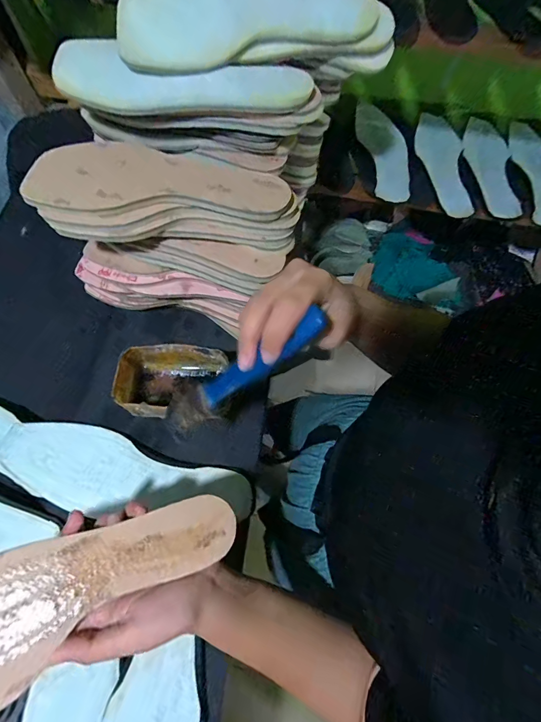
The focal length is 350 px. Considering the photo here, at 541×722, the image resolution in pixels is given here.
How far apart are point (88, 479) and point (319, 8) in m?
0.54

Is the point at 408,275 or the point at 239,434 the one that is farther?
the point at 408,275

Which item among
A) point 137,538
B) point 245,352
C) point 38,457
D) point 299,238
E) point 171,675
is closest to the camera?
point 245,352

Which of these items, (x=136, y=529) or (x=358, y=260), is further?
(x=358, y=260)

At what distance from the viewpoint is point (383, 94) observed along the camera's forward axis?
0.79 m

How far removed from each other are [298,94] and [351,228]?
566mm

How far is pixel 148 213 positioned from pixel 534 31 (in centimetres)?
50.1

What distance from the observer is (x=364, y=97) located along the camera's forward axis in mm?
799

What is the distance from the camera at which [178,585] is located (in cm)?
26.4

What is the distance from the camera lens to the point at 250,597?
295 millimetres

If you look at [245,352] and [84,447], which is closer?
[245,352]

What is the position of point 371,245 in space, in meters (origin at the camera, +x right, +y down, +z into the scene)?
(0.243, -0.286, 0.836)

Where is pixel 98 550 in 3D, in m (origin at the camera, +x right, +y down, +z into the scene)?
(-0.128, 0.138, 0.262)

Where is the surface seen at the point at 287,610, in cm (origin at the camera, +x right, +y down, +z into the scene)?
(1.4, 20.7, 30.9)

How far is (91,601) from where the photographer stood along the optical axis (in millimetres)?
251

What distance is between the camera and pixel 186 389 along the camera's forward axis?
44.5 centimetres

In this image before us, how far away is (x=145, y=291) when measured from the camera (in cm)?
40.6

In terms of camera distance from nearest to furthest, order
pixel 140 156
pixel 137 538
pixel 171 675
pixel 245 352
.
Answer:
1. pixel 245 352
2. pixel 137 538
3. pixel 140 156
4. pixel 171 675

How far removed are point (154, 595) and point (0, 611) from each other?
98 millimetres

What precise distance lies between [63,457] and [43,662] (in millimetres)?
202

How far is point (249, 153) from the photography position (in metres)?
0.36

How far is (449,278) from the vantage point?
826mm

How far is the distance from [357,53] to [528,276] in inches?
26.99
